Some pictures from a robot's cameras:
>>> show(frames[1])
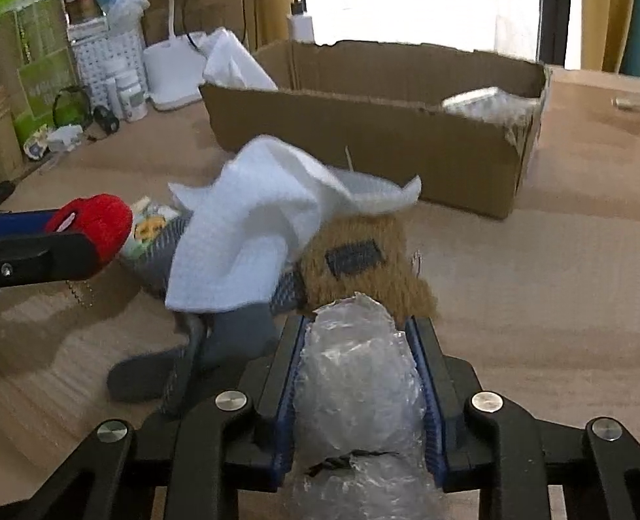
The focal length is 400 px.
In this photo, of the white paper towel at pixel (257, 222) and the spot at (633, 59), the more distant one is the spot at (633, 59).
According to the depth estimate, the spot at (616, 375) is 5.5 inches from the camera.
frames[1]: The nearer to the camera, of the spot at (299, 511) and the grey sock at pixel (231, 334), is the spot at (299, 511).
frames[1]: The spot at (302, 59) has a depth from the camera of 14.5 inches.
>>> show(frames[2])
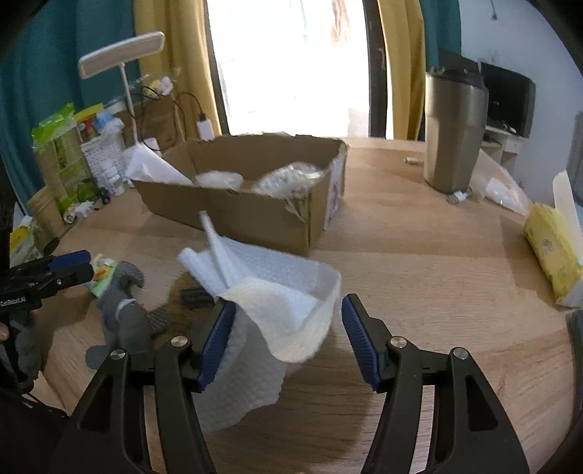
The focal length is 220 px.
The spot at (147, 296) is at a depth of 7.1 inches.
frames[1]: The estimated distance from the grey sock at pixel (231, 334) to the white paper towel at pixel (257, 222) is 1.9 inches.
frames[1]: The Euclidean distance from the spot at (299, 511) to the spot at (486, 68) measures 12.3 inches.
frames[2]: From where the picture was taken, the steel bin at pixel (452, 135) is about 7.6 inches away.
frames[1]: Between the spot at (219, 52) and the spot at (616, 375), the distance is 12.7 inches.
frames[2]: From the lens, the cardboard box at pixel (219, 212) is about 7.6 inches away.
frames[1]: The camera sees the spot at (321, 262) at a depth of 7.2 inches.
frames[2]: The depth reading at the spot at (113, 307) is 5.3 inches.
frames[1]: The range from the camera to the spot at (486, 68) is 10.7 inches.
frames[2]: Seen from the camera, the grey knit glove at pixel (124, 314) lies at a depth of 5.2 inches.
